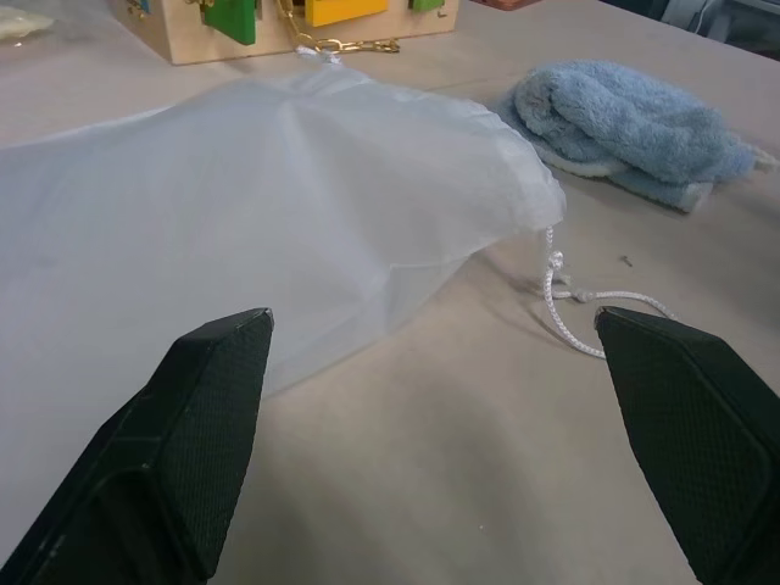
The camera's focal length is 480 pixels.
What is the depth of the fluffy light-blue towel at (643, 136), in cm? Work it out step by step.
Real size: about 14.7 cm
Edges: (513, 88), (744, 174)
Size in the image = sqrt((744 - 513)^2 + (174 - 88)^2) = 246 px
Distance from the camera = focal length * real size / size in the image = 480 * 14.7 / 246 = 28.7 cm
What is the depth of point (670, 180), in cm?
27.4
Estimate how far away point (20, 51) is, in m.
0.301
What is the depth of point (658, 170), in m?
0.272
